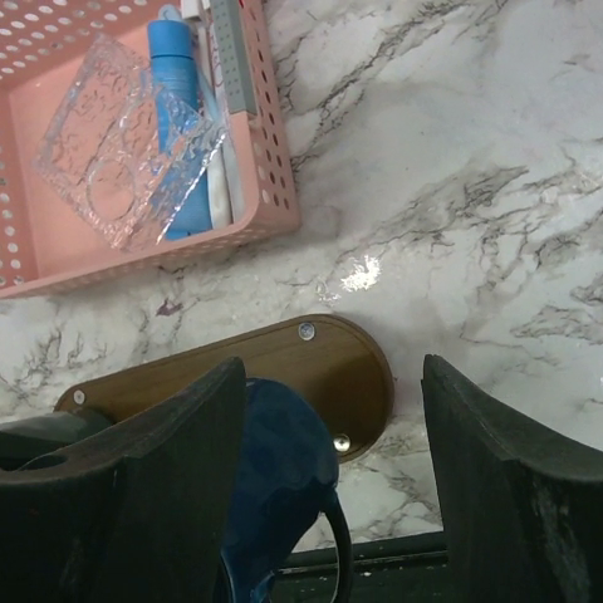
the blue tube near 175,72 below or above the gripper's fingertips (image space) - above
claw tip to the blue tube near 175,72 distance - 28.3 centimetres
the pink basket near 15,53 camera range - 39.8 centimetres
